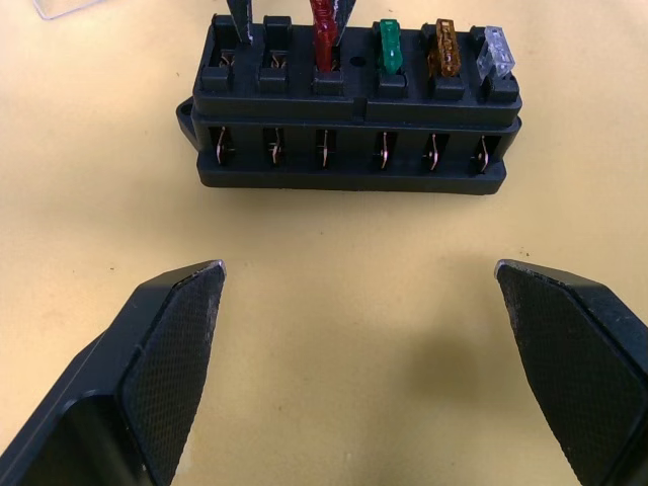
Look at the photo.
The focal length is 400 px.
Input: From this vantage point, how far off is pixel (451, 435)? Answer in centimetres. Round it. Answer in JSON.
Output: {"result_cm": 10}
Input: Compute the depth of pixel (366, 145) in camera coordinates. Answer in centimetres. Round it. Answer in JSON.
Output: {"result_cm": 12}
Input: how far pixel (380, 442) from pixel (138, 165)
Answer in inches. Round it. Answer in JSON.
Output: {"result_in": 4}
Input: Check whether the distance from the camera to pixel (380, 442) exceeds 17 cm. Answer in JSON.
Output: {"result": false}
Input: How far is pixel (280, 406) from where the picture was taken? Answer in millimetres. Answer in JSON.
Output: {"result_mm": 99}
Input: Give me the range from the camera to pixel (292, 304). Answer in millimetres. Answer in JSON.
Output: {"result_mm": 111}
